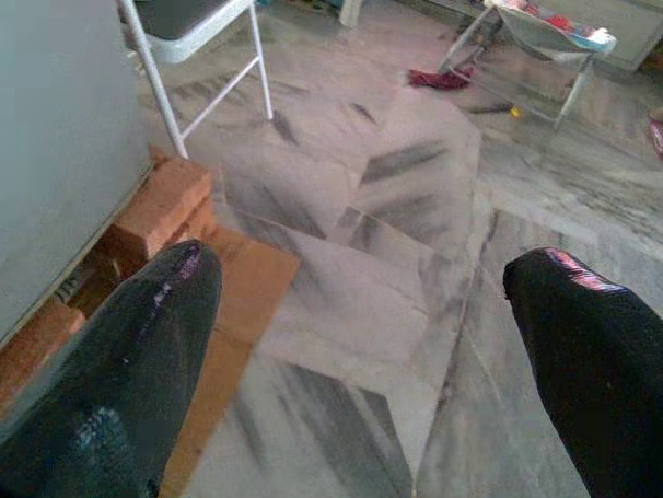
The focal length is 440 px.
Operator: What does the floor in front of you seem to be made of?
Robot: It seems to be made of polished stone, such as marble, with grey streaks.
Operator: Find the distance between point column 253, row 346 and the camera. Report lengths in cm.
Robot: 89.5 cm.
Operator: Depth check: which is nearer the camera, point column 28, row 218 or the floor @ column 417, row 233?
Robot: Point column 28, row 218.
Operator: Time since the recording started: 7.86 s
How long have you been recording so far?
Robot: 7.86 seconds
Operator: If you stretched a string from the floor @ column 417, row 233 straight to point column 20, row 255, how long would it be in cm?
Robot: 86.2 cm.
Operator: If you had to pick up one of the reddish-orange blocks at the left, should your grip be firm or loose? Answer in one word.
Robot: Firm
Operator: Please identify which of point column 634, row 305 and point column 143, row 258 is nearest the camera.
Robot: Point column 634, row 305.
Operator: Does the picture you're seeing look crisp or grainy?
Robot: It looks somewhat grainy and soft.
